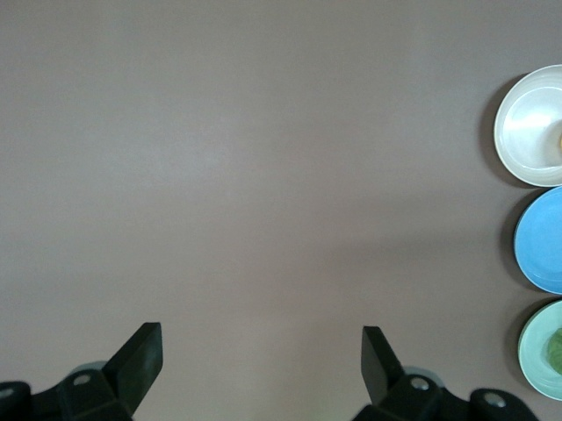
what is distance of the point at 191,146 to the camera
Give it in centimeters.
60.0 cm
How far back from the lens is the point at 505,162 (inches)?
23.0 in
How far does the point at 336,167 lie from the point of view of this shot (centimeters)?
60.4 cm
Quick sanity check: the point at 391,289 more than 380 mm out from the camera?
yep
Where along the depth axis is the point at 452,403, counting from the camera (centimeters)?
10.4 cm
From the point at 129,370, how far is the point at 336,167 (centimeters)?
52.5 cm
